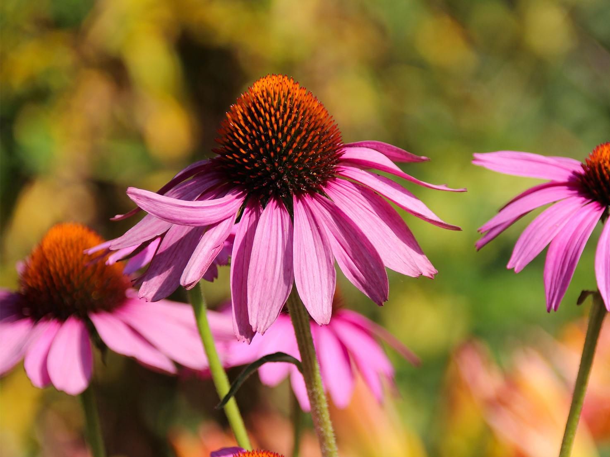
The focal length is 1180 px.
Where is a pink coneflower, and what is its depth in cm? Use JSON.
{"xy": [284, 212], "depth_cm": 32.0}
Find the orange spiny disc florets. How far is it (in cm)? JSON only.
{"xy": [278, 139], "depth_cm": 34.5}
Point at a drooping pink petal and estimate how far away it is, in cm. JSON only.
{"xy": [244, 270], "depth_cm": 30.6}
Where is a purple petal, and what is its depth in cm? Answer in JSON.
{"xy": [270, 266], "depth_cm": 30.1}
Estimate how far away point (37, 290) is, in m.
0.407
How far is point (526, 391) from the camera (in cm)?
44.8
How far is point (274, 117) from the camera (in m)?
0.345
